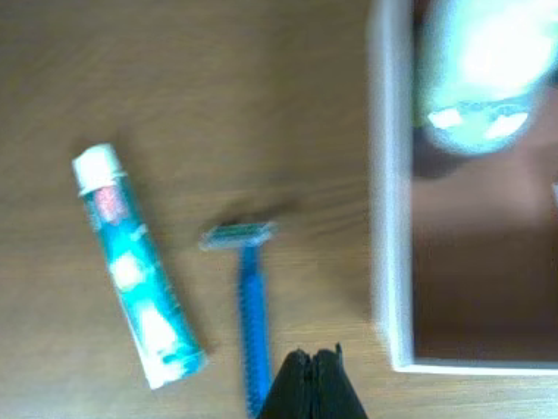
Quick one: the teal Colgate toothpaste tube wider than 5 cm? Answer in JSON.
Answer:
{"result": false}
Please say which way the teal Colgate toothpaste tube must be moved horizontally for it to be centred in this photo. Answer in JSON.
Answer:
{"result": "right"}
